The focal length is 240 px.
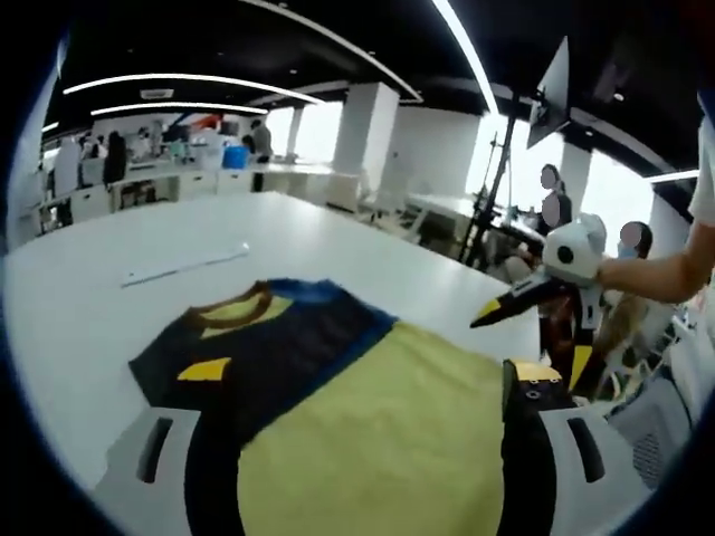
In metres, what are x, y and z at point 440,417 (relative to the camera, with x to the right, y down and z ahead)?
(0.076, 0.161, 0.203)

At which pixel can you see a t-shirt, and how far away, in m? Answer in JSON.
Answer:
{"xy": [379, 447], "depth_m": 0.164}

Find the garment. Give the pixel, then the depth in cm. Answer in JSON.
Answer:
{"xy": [291, 357], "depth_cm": 24.1}

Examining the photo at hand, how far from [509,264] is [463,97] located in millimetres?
3936

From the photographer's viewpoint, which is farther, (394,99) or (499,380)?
(394,99)

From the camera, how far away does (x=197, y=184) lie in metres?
1.717

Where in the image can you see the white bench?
(79,302)

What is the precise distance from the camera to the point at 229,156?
2.021m

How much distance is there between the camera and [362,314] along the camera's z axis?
0.341 m

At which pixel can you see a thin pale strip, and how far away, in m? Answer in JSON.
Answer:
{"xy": [183, 266], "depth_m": 0.348}

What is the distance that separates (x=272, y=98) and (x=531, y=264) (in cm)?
655.9

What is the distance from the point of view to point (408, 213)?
2557 mm

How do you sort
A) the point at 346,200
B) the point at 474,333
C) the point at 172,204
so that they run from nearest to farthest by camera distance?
the point at 474,333
the point at 172,204
the point at 346,200

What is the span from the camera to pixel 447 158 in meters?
4.109

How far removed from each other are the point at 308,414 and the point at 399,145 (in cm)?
507.4

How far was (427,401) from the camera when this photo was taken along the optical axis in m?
0.221

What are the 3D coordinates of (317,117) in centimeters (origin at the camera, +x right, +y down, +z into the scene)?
(-117.3, -342.1, 474.0)

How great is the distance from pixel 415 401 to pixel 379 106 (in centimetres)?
466.5

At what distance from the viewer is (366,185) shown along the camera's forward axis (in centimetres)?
365.2

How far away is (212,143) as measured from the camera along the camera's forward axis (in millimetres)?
1777

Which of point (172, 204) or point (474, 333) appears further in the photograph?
point (172, 204)
